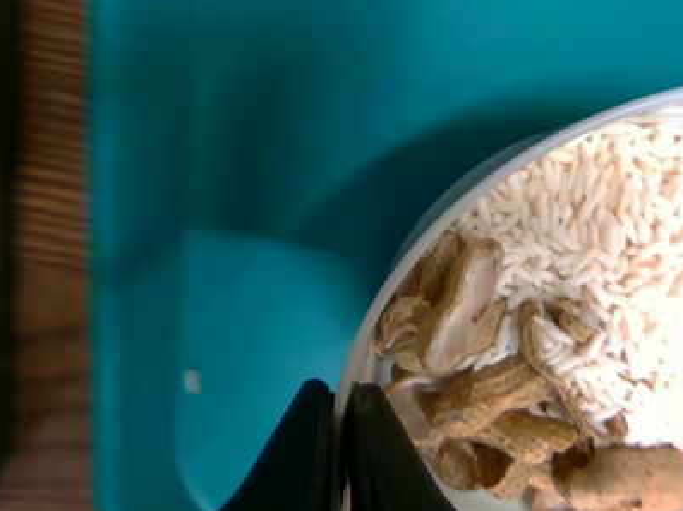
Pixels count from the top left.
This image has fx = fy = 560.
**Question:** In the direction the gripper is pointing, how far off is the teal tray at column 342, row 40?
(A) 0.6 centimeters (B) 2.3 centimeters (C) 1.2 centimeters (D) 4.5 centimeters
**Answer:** (D) 4.5 centimeters

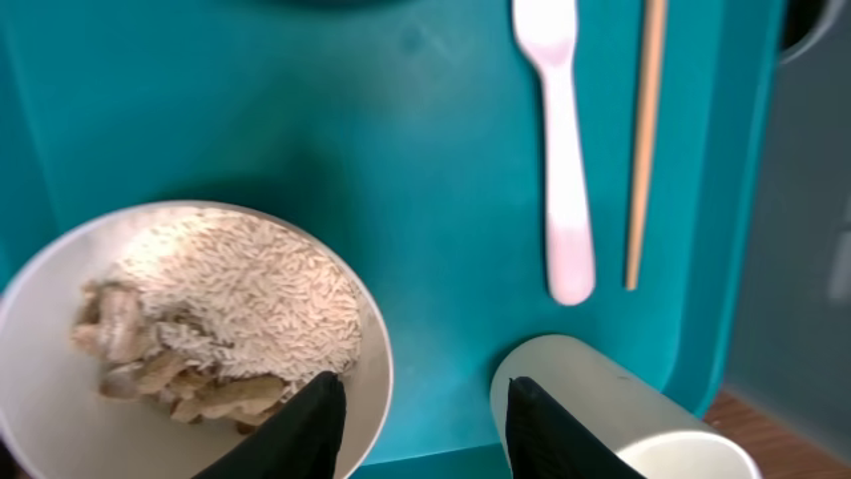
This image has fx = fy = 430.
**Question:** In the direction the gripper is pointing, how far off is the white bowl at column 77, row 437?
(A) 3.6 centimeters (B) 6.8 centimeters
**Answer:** (A) 3.6 centimeters

